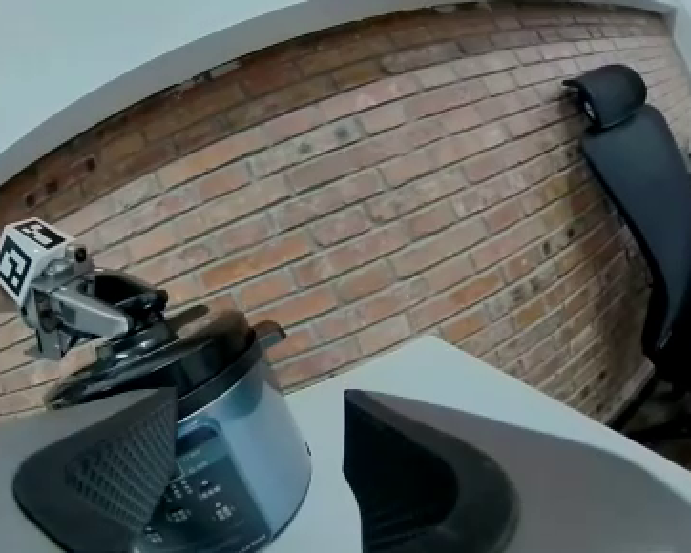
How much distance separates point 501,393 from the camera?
1.220 ft

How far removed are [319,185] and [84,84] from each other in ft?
1.618

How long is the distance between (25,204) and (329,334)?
0.781 meters

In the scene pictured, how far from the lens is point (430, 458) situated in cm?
8.1

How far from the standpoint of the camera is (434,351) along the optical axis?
548 mm

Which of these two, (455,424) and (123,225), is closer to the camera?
(455,424)

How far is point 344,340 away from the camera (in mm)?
588

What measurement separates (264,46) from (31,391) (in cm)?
100.1

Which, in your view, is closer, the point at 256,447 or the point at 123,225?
the point at 256,447

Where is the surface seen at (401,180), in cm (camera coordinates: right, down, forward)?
(12.2, -19.6, 59.6)

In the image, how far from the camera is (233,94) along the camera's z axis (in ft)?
1.649

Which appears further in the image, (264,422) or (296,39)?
(296,39)

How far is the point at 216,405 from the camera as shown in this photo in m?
0.202

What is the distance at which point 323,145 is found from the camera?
554 millimetres

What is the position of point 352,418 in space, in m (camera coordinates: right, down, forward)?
(0.005, 0.058, 0.116)

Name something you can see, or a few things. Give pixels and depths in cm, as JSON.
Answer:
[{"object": "lid", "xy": [165, 346], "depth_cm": 21.4}, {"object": "cooker", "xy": [214, 468], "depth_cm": 18.2}]

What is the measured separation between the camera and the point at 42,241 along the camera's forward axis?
0.636 feet

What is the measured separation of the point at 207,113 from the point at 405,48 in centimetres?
48.7
